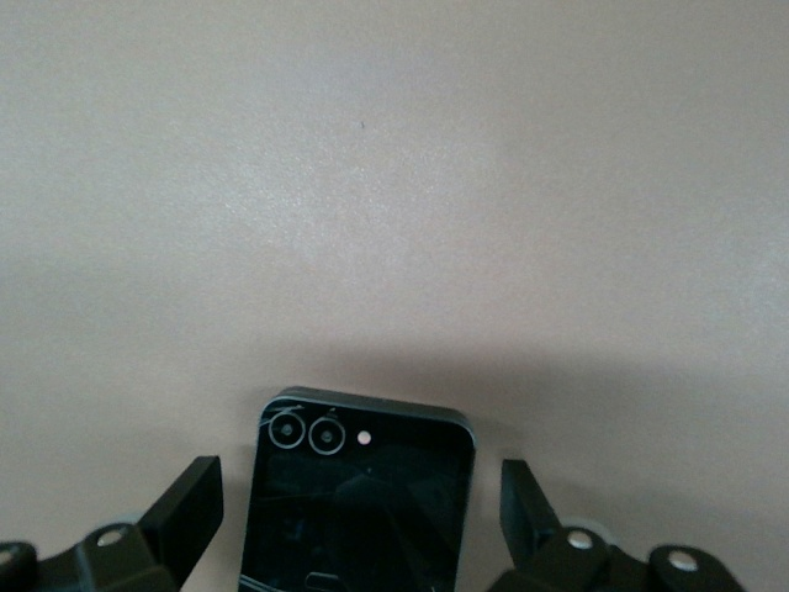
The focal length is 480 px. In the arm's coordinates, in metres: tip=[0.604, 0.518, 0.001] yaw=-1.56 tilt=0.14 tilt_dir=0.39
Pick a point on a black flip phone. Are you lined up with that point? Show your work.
Black flip phone: pixel (363, 477)
Where the gripper would land: (366, 471)
Offset right in the image ≈ 0.000 m
Offset up in the image ≈ 0.001 m
Image right, in the arm's axes = (cos(yaw), sin(yaw)) = (cos(-1.56), sin(-1.56)) = (0.011, -1.000)
Image up, in the arm's axes = (-sin(yaw), cos(yaw)) = (1.000, 0.011)
Move = offset right · image right + offset up · image up = 0.000 · (0.011, -1.000) + 0.001 · (1.000, 0.011) = (0.001, 0.000) m
New position = tip + move = (0.604, 0.518) + (0.001, 0.000) = (0.605, 0.518) m
Distance to move = √(0.001² + 0.000²) = 0.001 m
Lined up (within 0.02 m)? 0.001 < 0.02, so yes
